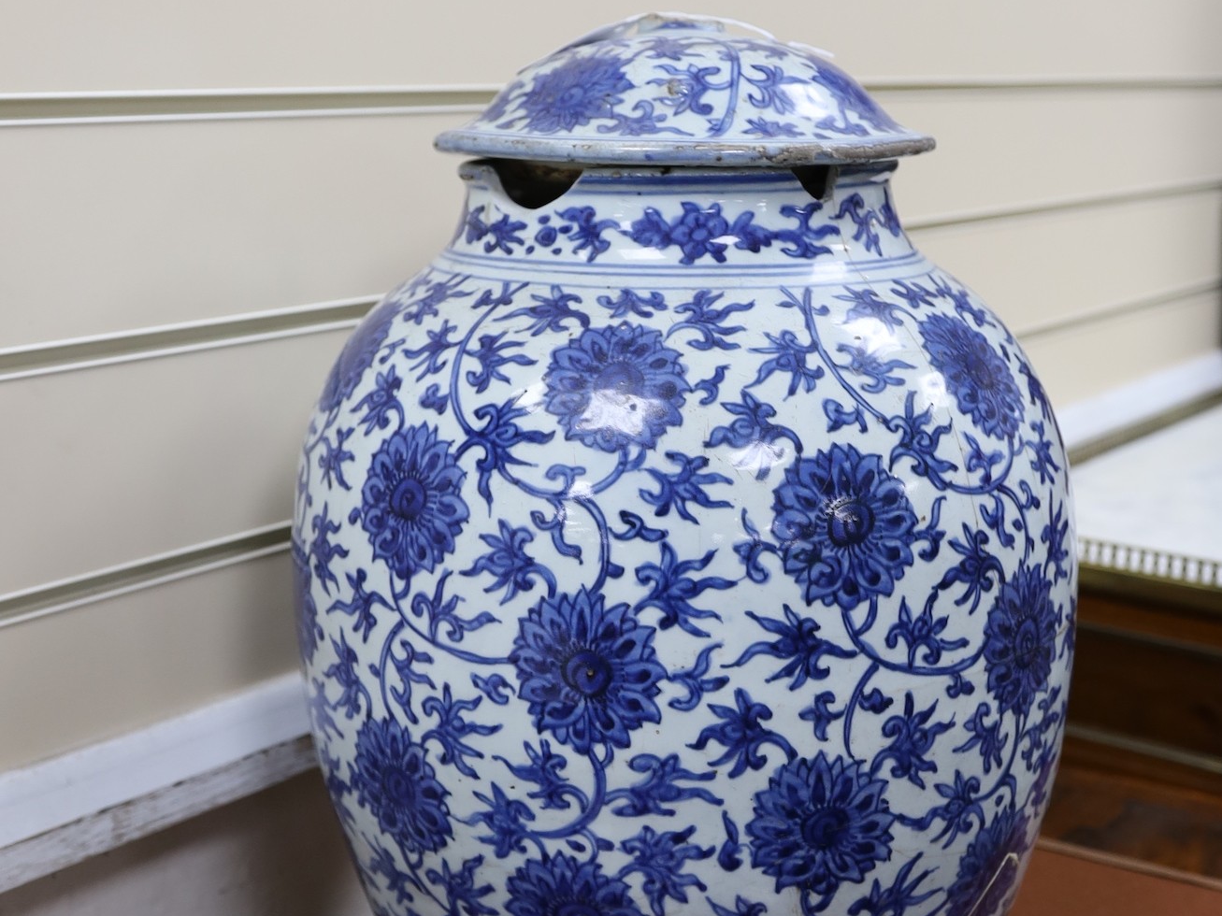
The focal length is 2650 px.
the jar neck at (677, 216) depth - 112.4cm
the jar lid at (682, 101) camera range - 113.4cm
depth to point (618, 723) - 107.0cm
